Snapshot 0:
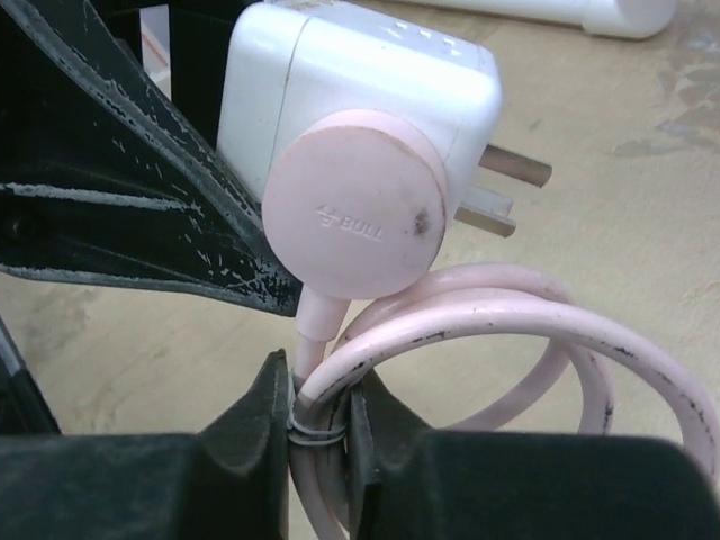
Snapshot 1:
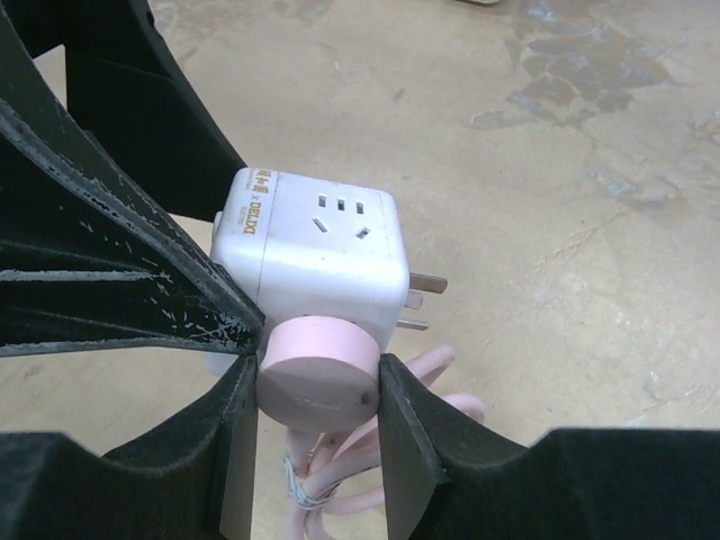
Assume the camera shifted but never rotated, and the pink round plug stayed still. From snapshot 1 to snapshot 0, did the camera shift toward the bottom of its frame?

yes

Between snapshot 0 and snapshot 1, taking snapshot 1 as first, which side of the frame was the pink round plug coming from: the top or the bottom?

the bottom

